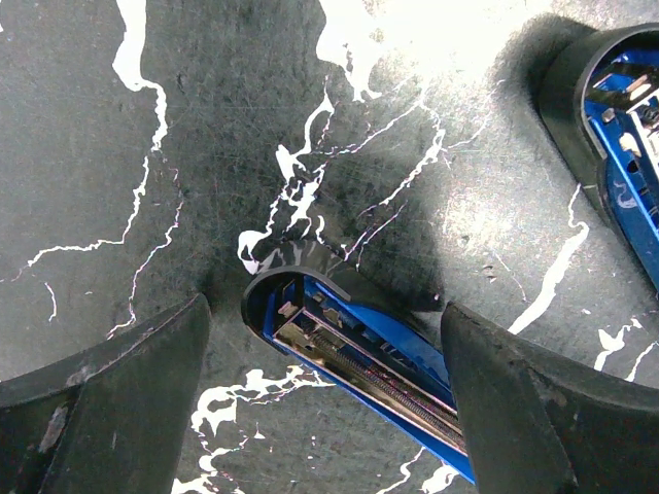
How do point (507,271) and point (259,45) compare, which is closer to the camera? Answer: point (259,45)
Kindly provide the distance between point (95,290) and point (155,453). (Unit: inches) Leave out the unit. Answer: 2.6
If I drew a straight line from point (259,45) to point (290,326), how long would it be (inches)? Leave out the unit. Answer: 3.1
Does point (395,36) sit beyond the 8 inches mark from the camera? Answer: No.
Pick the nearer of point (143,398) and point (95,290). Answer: point (143,398)
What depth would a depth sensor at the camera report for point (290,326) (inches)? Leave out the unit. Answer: 5.3
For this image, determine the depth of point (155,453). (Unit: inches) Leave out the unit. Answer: 4.1
